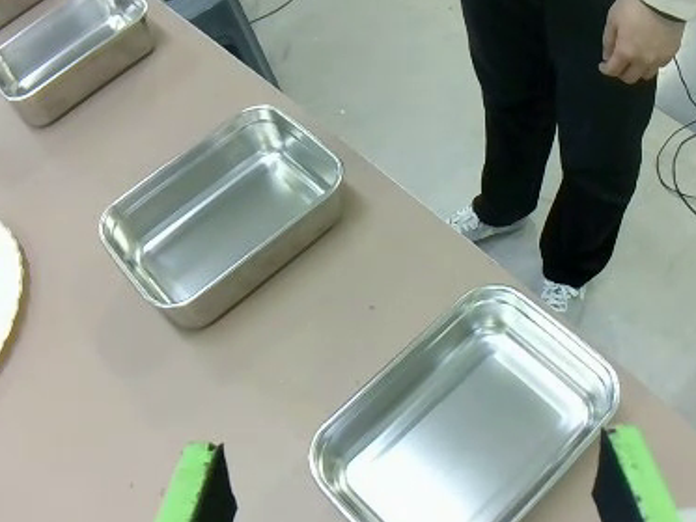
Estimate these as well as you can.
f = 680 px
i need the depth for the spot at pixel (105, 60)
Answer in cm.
~67.2 centimeters
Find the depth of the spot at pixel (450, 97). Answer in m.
~1.870 meters
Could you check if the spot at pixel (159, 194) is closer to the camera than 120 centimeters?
yes
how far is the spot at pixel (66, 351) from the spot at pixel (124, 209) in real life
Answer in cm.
~12.9 centimeters
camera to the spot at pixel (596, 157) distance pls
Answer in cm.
~103.0 centimeters
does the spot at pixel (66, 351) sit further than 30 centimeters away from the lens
yes
